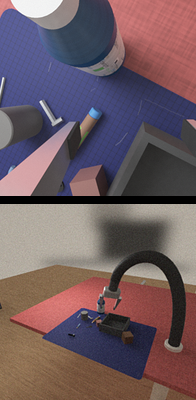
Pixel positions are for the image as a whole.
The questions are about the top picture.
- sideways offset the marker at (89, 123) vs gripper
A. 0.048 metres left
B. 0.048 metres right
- A
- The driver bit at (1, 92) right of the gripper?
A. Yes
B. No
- B
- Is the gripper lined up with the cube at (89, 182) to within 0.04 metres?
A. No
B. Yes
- A
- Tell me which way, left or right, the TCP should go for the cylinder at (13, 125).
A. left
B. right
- A
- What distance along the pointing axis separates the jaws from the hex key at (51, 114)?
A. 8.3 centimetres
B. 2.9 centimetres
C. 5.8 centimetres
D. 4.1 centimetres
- A
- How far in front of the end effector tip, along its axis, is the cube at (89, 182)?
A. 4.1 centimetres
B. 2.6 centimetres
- B
